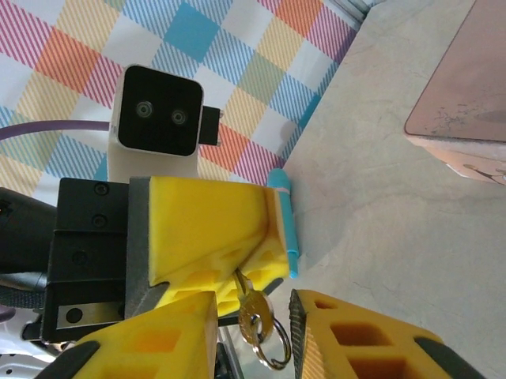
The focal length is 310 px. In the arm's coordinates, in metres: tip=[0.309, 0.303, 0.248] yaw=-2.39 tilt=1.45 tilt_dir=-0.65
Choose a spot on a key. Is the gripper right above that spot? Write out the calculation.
Key: pixel (255, 322)
Spot straight below the gripper: (254, 307)
Offset right in the picture ≈ -0.002 m
Offset up in the picture ≈ -0.004 m
Picture right, in the arm's axes = (cos(yaw), sin(yaw)) = (cos(-2.39), sin(-2.39)) = (-0.731, -0.683)
Picture up, in the arm's axes = (-sin(yaw), cos(yaw)) = (0.683, -0.731)
Move = offset right × picture right + offset up × picture up = -0.002 × (-0.731, -0.683) + (-0.004) × (0.683, -0.731) = (-0.001, 0.004) m
Goal = tip + move = (0.309, 0.303) + (-0.001, 0.004) = (0.308, 0.307) m
Distance to move = √((-0.001)² + 0.004²) = 0.004 m
Lined up (within 0.02 m)? 0.004 < 0.02, so yes
